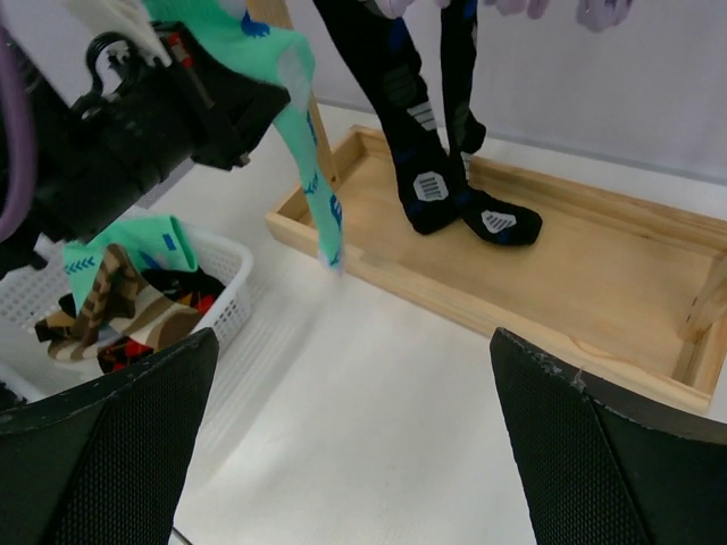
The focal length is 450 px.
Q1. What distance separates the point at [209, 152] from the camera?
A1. I'd say 31.7 centimeters.

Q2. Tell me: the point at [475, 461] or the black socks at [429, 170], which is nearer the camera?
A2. That would be the point at [475, 461].

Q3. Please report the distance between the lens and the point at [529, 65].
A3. 64.5 centimeters or so.

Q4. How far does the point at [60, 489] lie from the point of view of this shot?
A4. Looks like 7.1 centimeters.

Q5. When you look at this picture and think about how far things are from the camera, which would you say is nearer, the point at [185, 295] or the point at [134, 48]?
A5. The point at [134, 48] is the nearer one.

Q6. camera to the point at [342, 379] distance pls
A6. 53.1 centimeters or so.

